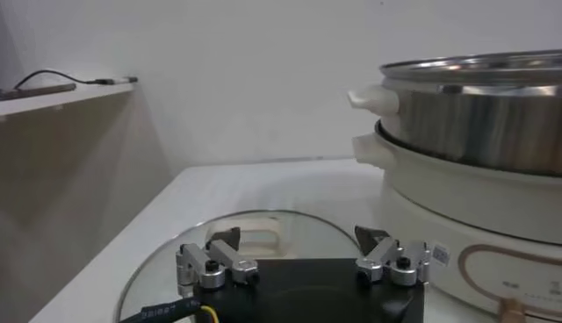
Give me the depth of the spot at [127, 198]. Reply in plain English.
The spot at [127, 198] sits about 0.769 m away.
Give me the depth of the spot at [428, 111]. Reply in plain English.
The spot at [428, 111] sits about 0.247 m away.
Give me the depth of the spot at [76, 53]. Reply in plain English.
The spot at [76, 53] sits about 0.640 m away.
